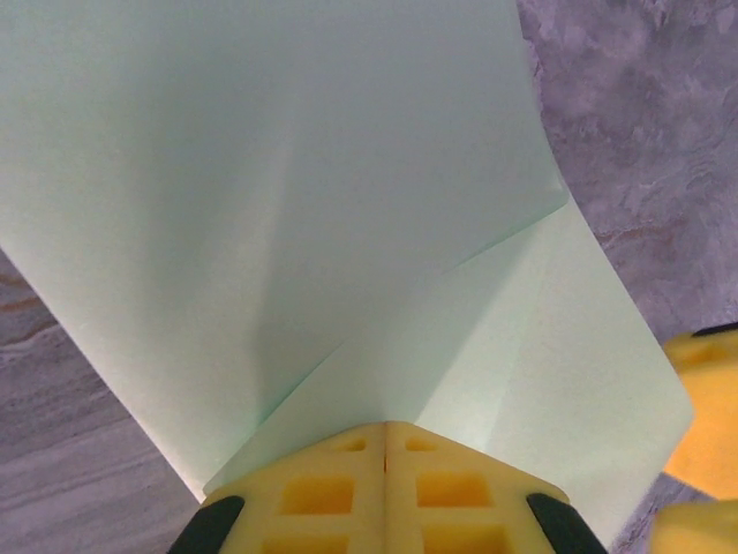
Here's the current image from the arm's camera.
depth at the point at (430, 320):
0.094 metres
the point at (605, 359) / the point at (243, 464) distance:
0.099 metres
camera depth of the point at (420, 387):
0.096 metres
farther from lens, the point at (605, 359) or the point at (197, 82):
the point at (605, 359)
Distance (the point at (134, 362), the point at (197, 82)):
0.042 metres
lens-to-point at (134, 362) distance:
0.066 metres
